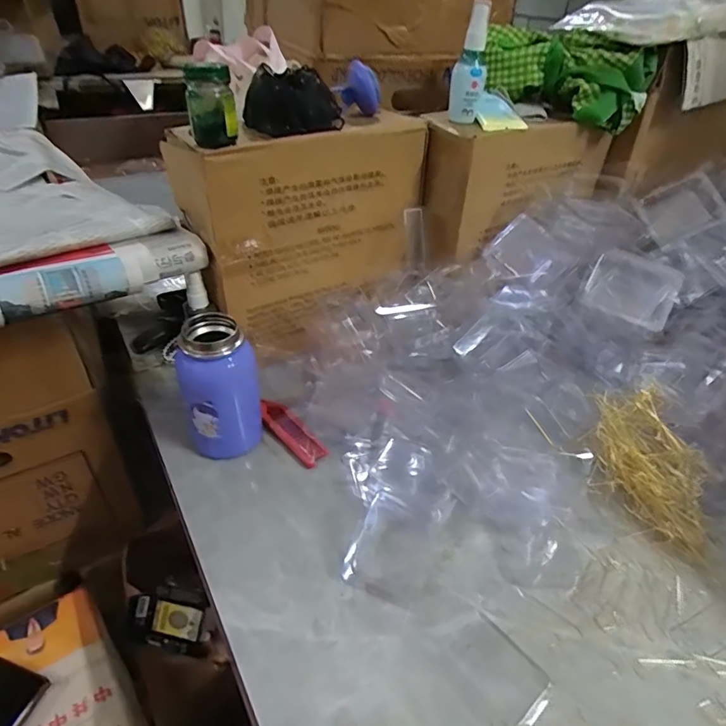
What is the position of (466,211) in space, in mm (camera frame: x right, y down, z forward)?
(129, -189, 609)

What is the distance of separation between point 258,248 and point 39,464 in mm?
397

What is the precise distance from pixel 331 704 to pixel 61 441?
0.474 metres

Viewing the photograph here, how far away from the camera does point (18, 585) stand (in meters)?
0.708

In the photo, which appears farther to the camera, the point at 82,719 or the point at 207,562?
the point at 82,719

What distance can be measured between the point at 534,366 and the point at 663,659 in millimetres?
280

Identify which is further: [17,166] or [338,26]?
[17,166]

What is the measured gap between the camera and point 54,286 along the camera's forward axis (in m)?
0.447

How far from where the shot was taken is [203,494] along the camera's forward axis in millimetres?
478

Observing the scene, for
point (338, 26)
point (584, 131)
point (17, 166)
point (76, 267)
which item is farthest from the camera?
point (17, 166)

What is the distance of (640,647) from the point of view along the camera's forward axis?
1.264 feet

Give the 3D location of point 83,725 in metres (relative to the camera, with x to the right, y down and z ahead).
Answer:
(-0.317, 0.410, 0.553)

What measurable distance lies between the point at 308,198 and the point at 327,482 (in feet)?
1.030

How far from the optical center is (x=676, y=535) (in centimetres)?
45.8

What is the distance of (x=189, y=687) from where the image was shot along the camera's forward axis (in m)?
0.714

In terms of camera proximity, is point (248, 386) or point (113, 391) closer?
point (248, 386)

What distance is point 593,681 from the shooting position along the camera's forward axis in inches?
14.37

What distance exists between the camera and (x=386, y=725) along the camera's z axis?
340mm

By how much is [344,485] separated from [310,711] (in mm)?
185

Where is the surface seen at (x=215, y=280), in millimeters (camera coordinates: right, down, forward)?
(-171, -96, 567)

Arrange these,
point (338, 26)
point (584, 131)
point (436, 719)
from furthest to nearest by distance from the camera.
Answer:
point (338, 26) > point (584, 131) > point (436, 719)

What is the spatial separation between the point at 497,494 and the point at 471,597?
0.334 feet

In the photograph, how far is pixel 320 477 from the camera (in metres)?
0.494
